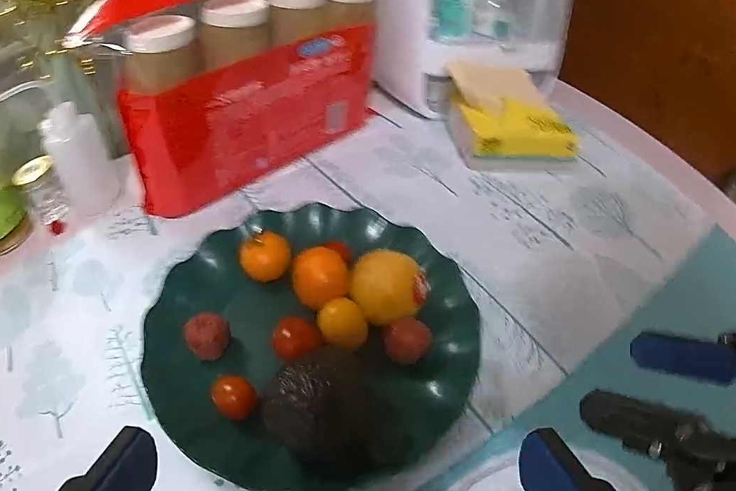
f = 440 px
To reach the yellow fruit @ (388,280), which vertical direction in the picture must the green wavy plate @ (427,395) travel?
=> up
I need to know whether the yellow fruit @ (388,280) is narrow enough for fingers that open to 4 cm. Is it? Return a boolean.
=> false
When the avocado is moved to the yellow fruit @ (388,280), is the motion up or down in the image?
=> up
